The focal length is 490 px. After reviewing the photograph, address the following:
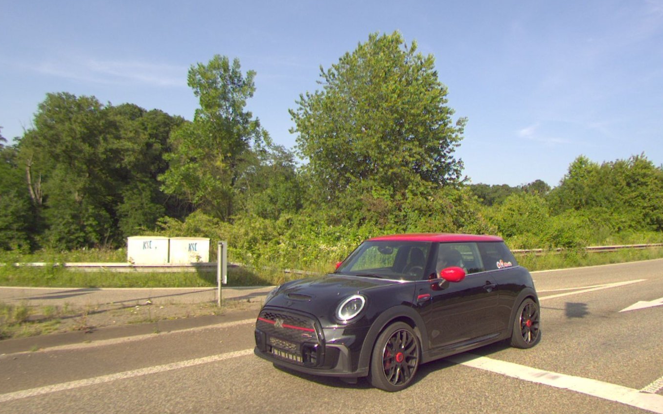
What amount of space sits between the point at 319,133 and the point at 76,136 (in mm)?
70465

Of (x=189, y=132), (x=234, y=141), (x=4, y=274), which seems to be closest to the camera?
(x=4, y=274)

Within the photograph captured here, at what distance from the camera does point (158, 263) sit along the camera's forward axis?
16861 millimetres

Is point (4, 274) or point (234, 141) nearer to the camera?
point (4, 274)

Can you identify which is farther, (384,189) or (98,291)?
(384,189)

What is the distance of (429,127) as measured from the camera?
74.7ft

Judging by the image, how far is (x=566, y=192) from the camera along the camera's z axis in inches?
1984

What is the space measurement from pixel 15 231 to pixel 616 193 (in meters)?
81.7

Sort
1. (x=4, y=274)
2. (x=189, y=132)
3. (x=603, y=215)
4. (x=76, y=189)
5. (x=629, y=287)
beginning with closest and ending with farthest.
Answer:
(x=629, y=287) → (x=4, y=274) → (x=189, y=132) → (x=603, y=215) → (x=76, y=189)

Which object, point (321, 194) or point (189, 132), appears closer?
point (189, 132)

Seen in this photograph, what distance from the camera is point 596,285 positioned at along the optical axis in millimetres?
13711

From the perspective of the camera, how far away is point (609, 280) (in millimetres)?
15202

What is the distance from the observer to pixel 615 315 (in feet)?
28.1

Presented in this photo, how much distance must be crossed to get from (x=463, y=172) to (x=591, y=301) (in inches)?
647

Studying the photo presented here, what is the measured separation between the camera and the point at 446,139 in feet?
80.6

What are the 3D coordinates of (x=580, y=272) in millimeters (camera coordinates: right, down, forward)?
(9380, 2394, 18401)

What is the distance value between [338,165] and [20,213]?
72957 millimetres

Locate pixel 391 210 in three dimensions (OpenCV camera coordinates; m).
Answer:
(2.62, 0.18, 21.35)

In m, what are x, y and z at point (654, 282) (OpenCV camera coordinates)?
(9.61, 2.18, 14.51)

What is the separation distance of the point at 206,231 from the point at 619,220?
33898mm

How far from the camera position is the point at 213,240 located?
1845 cm

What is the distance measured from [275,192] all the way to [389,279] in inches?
1515

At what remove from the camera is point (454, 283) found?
17.0 ft
